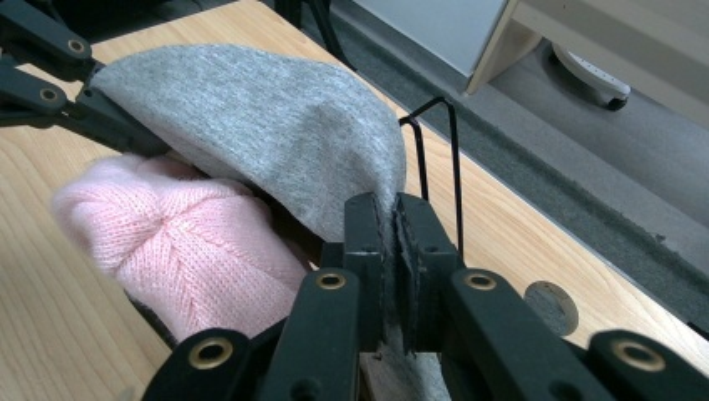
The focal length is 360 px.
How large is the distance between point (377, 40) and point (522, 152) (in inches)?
30.06

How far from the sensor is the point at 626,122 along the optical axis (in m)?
1.459

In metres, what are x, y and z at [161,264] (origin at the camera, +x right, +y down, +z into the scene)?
(-0.051, 0.017, 0.097)

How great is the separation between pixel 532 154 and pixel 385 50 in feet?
2.365

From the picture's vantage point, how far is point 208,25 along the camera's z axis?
477 millimetres

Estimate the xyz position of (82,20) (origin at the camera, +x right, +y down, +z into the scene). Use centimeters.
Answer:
(-94.7, -62.7, 126.1)

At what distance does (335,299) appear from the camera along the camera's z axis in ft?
0.208

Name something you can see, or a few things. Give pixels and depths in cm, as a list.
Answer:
- pink hat (183, 243): 10.2 cm
- grey beanie (258, 117): 11.4 cm

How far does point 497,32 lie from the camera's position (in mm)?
1221

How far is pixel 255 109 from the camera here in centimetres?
11.5

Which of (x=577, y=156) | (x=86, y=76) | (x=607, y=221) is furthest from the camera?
(x=577, y=156)

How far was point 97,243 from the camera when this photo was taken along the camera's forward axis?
0.308 feet

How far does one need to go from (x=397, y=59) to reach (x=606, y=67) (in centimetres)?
73.5

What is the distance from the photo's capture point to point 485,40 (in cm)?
125.9

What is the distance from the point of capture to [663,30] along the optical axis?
0.938 m

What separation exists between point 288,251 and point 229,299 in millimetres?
26

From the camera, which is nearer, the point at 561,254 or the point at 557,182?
the point at 561,254

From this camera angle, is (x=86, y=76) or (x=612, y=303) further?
(x=612, y=303)
